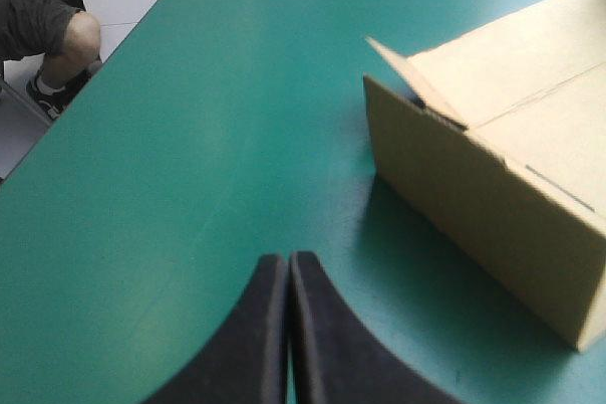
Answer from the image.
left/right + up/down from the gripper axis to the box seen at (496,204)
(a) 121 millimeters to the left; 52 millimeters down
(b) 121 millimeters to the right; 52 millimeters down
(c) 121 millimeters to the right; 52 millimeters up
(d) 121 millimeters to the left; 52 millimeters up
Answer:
(b)
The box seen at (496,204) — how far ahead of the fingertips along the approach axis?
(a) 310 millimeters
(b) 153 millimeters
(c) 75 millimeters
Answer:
(b)
